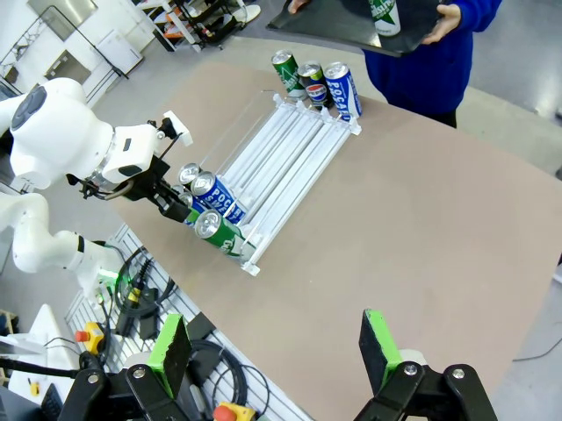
pixel <51, 34> z distance from camera ... 2.733 m.
pixel <282, 197> z distance from camera ... 0.648 m.
pixel <335, 331> z distance from camera ... 0.505 m.
pixel <110, 91> z distance from camera ... 3.537 m.
